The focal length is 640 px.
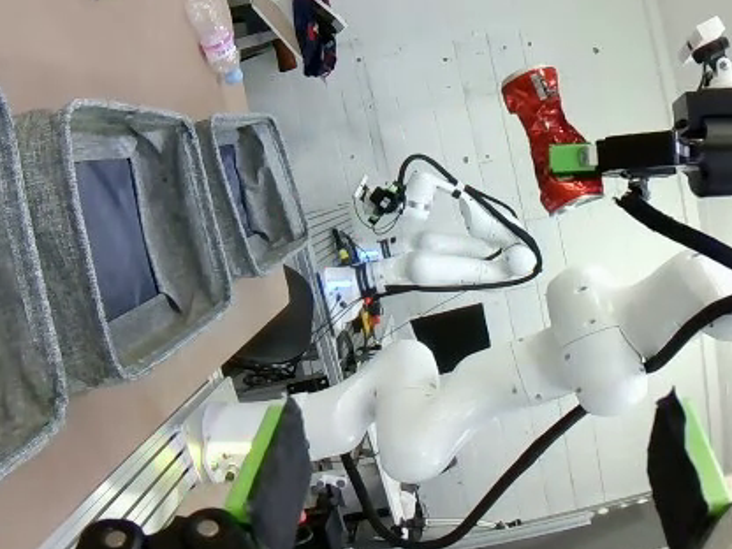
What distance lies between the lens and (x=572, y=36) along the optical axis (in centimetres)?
327.9

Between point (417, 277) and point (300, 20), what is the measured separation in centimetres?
131.8

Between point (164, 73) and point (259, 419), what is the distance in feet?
1.836

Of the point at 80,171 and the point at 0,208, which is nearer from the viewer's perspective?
the point at 0,208

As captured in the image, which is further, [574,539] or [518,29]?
[574,539]

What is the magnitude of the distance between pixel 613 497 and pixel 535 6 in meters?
3.055

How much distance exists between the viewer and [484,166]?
347.3 cm

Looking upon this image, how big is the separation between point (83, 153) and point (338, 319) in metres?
1.629

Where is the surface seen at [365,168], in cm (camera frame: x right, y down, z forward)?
(-1.0, -59.8, 357.5)

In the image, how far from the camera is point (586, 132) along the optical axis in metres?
3.358

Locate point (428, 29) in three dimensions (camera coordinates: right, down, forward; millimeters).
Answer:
(329, -1371, 3385)

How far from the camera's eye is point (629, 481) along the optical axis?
3.696m

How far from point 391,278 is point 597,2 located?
2.211 m

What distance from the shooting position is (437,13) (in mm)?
3360

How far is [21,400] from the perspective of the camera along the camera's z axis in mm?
375

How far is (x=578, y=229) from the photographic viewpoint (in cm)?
345.0

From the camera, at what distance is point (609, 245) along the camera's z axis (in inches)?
135.39

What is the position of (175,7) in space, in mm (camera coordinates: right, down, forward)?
(-293, -390, 869)

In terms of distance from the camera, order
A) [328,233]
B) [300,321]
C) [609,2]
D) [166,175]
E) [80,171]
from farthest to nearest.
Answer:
[609,2]
[328,233]
[300,321]
[166,175]
[80,171]

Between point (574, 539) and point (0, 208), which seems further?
point (574, 539)

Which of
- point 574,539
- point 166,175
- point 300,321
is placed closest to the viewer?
point 166,175

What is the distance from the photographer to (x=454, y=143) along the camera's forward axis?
11.413 feet

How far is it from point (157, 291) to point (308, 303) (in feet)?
3.686
